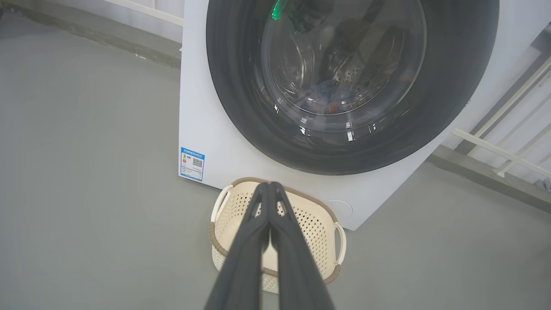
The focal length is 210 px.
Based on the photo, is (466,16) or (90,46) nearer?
(466,16)

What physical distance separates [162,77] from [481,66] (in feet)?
3.595

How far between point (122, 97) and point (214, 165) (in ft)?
1.803

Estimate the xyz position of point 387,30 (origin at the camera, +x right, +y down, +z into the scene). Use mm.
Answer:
(193, -208, 351)

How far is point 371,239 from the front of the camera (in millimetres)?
665

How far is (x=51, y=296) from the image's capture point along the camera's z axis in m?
0.330

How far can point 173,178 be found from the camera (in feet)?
2.005

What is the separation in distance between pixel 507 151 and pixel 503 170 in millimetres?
129

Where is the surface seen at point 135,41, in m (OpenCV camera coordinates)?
(-0.672, -0.525, 0.970)

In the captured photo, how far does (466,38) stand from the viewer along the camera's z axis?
0.299 metres

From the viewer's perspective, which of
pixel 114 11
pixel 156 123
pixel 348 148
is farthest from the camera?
pixel 114 11

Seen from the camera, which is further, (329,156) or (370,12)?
(329,156)

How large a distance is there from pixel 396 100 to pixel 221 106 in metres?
0.358

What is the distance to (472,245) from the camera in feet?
2.597

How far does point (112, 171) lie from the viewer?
0.559 m

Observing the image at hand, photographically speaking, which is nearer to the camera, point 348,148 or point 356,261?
point 348,148

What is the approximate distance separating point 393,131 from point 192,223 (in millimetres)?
511

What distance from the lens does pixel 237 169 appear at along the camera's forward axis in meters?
0.560

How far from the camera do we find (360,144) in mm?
432

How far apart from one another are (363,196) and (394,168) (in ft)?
0.370

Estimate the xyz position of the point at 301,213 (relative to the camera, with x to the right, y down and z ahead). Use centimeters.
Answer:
(7.0, 16.9, 55.7)

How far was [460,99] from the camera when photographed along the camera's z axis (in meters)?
0.340

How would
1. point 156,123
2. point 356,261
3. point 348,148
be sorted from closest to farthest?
1. point 348,148
2. point 356,261
3. point 156,123
